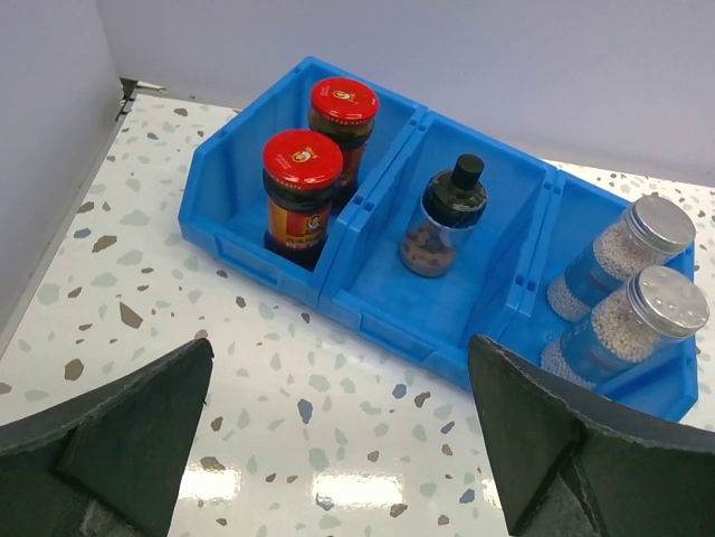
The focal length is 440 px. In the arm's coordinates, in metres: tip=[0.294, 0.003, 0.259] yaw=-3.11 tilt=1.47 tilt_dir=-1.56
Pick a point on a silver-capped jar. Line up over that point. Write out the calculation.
Silver-capped jar: pixel (656, 310)
Where the gripper would land: (298, 483)
Error right in the image ≈ 0.245 m
Error up in the image ≈ 0.094 m
Image right, in the arm's axes = (cos(yaw), sin(yaw)) = (cos(-3.11), sin(-3.11)) = (-1.000, -0.032)
Image up, in the arm's axes = (-sin(yaw), cos(yaw)) = (0.032, -1.000)
Move = error right × image right + error up × image up = 0.245 × (-1.000, -0.032) + 0.094 × (0.032, -1.000) = (-0.242, -0.102) m
New position = tip + move = (0.294, 0.003) + (-0.242, -0.102) = (0.052, -0.099) m
Distance to move = √((-0.242)² + (-0.102)²) = 0.263 m
Already lined up (within 0.02 m)? 0.263 ≥ 0.02, so no
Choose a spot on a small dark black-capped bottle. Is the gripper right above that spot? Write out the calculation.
Small dark black-capped bottle: pixel (450, 207)
Where the gripper would land: (298, 483)
Error right in the image ≈ 0.116 m
Error up in the image ≈ 0.213 m
Image right, in the arm's axes = (cos(yaw), sin(yaw)) = (cos(-3.11), sin(-3.11)) = (-1.000, -0.032)
Image up, in the arm's axes = (-sin(yaw), cos(yaw)) = (0.032, -1.000)
Move = error right × image right + error up × image up = 0.116 × (-1.000, -0.032) + 0.213 × (0.032, -1.000) = (-0.109, -0.217) m
New position = tip + move = (0.294, 0.003) + (-0.109, -0.217) = (0.185, -0.214) m
Distance to move = √((-0.109)² + (-0.217)²) = 0.243 m
Lined up (within 0.02 m)? 0.243 ≥ 0.02, so no
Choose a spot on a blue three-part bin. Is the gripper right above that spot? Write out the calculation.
Blue three-part bin: pixel (532, 229)
Where the gripper would land: (298, 483)
Error right in the image ≈ 0.192 m
Error up in the image ≈ 0.197 m
Image right, in the arm's axes = (cos(yaw), sin(yaw)) = (cos(-3.11), sin(-3.11)) = (-1.000, -0.032)
Image up, in the arm's axes = (-sin(yaw), cos(yaw)) = (0.032, -1.000)
Move = error right × image right + error up × image up = 0.192 × (-1.000, -0.032) + 0.197 × (0.032, -1.000) = (-0.186, -0.203) m
New position = tip + move = (0.294, 0.003) + (-0.186, -0.203) = (0.108, -0.200) m
Distance to move = √((-0.186)² + (-0.203)²) = 0.275 m
Lined up (within 0.02 m)? 0.275 ≥ 0.02, so no
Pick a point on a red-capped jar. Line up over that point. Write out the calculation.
Red-capped jar: pixel (302, 159)
Where the gripper would land: (298, 483)
Error right in the image ≈ -0.022 m
Error up in the image ≈ 0.217 m
Image right, in the arm's axes = (cos(yaw), sin(yaw)) = (cos(-3.11), sin(-3.11)) = (-1.000, -0.032)
Image up, in the arm's axes = (-sin(yaw), cos(yaw)) = (0.032, -1.000)
Move = error right × image right + error up × image up = -0.022 × (-1.000, -0.032) + 0.217 × (0.032, -1.000) = (0.029, -0.216) m
New position = tip + move = (0.294, 0.003) + (0.029, -0.216) = (0.323, -0.213) m
Distance to move = √(0.029² + (-0.216)²) = 0.218 m
Already lined up (within 0.02 m)? 0.218 ≥ 0.02, so no
